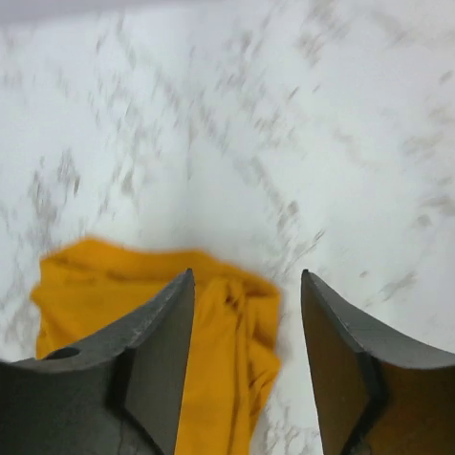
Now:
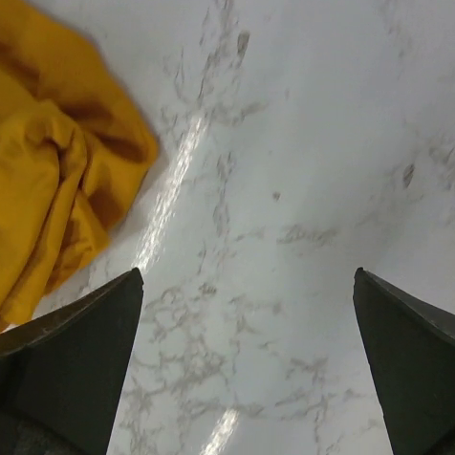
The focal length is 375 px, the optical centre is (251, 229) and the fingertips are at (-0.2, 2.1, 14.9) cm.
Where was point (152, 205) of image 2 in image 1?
[289, 328]
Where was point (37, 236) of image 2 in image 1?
[234, 384]
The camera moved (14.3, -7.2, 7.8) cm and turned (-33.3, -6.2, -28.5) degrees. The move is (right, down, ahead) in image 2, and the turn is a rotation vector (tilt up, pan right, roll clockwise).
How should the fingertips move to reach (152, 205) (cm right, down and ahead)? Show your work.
In image 1: (289, 328)
Lens distortion: small
Corrected for the turn = (289, 328) rotated by (33.3, 6.2, 28.5) degrees = (332, 130)
Disparity in x = 332 - 152 = 180 px
Pixels from centre = 332 - 251 = 81 px
Depth = (focal length * move right - pixels from centre * move ahead) / disparity = (375 * 14.3 - 81 * 7.8) / 180 = (5362.5 - 631.8) / 180 = 4730.7 / 180 = 26.3 cm
Right of the camera = (x - centre x) * depth / focal length = (152 - 251) * 26.3 / 375 = -6.9 cm
Down from the camera = (y - centre y) * depth / focal length = (205 - 229) * 26.3 / 375 = -1.7 cm
From the fingertips = (right, down, depth) - fingertips = (-6.9, -1.7, 26.3) - (-0.2, 2.1, 14.9) = (-6.7, -3.8, 11.4) cm
Between the fingers? no
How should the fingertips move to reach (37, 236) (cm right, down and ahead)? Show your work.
In image 1: (234, 384)
Lens distortion: small
Corrected for the turn = (234, 384) rotated by (33.3, 6.2, 28.5) degrees = (259, 150)
Disparity in x = 259 - 37 = 222 px
Pixels from centre = 259 - 251 = 8 px
Depth = (focal length * move right - pixels from centre * move ahead) / disparity = (375 * 14.3 - 8 * 7.8) / 222 = (5362.5 - 62.4) / 222 = 5300.1 / 222 = 23.9 cm
Right of the camera ≈ -13.8 cm
Down from the camera ≈ 0.5 cm
From the fingertips = (right, down, depth) - fingertips = (-13.8, 0.5, 23.9) - (-0.2, 2.1, 14.9) = (-13.6, -1.6, 9.0) cm
Between the fingers? no
